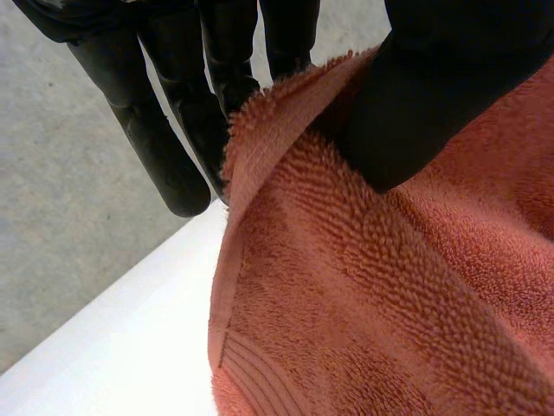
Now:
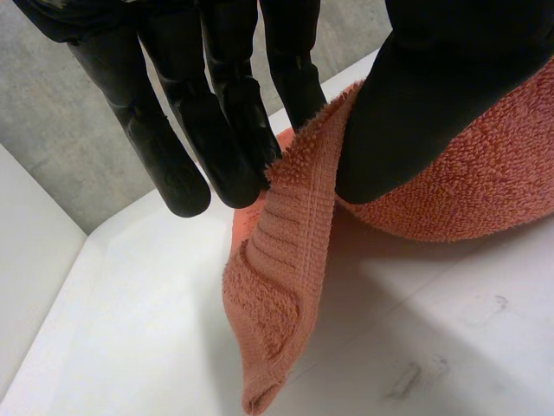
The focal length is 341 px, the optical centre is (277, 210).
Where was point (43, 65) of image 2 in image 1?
out of view
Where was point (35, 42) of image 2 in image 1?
out of view
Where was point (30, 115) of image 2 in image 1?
out of view
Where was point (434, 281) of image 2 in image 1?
out of view
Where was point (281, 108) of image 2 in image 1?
[177, 231]
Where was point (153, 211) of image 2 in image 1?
[32, 389]
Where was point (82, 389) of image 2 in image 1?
out of view
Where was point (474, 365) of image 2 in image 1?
out of view
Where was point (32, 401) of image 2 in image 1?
out of view
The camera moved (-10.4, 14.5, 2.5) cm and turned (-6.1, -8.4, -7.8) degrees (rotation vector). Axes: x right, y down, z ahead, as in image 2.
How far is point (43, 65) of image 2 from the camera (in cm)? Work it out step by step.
In image 1: out of view, so can't triangulate
Depth by eye ≈ 52.4 cm
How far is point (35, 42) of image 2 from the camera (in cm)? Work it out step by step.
In image 1: out of view, so can't triangulate
Depth by eye ≈ 51.2 cm
